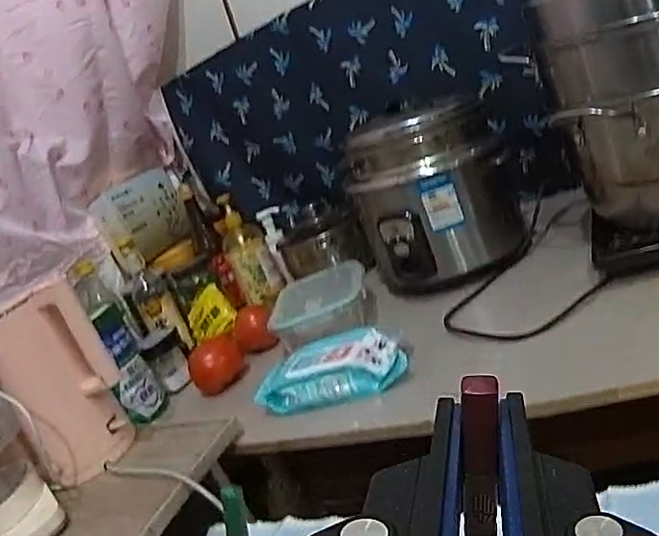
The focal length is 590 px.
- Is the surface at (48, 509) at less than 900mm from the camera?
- yes
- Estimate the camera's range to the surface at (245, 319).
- 963mm
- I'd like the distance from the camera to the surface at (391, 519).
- 83mm
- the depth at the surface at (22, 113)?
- 997mm
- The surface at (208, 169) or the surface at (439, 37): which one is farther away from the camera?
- the surface at (208, 169)
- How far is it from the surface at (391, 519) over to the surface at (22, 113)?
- 1140mm
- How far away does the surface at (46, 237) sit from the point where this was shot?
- 1001mm
